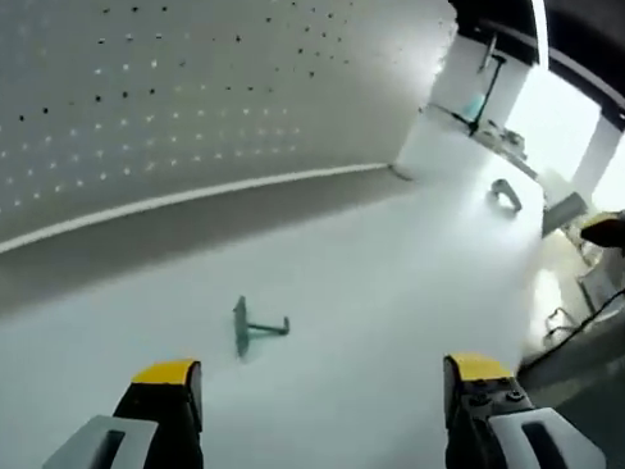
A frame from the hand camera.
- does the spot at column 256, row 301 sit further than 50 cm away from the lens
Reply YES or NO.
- NO
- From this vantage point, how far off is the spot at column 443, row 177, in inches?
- It's 24.1 in away.
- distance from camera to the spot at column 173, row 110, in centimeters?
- 21.3 cm.
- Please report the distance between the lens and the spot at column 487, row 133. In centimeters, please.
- Around 281.7 cm.
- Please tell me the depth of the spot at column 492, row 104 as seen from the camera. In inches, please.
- Looks like 158.4 in.
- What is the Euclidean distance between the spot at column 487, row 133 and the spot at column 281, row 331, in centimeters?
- Close to 373.2 cm.
